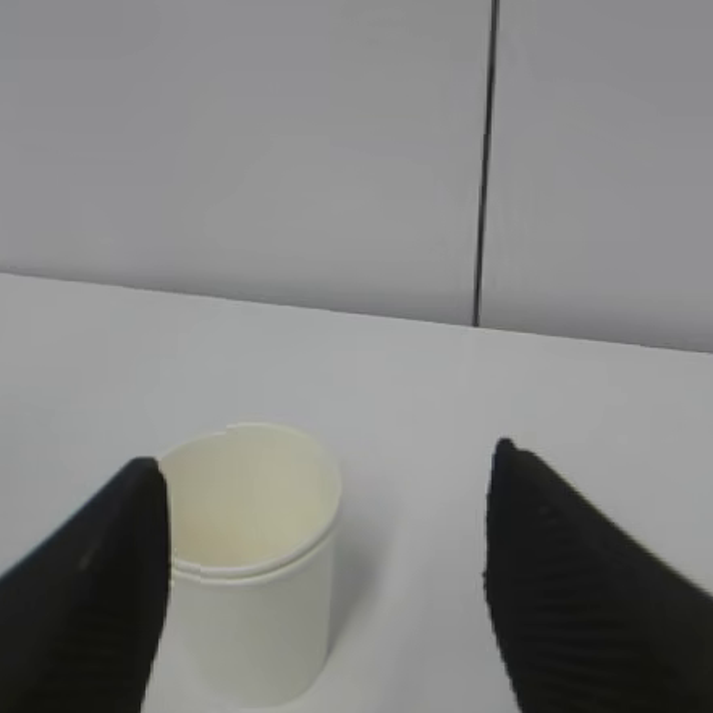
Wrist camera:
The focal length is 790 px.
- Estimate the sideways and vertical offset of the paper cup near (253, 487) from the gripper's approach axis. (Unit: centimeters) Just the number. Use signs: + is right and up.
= -2.6, -11.2
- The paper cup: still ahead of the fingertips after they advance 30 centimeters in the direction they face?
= no
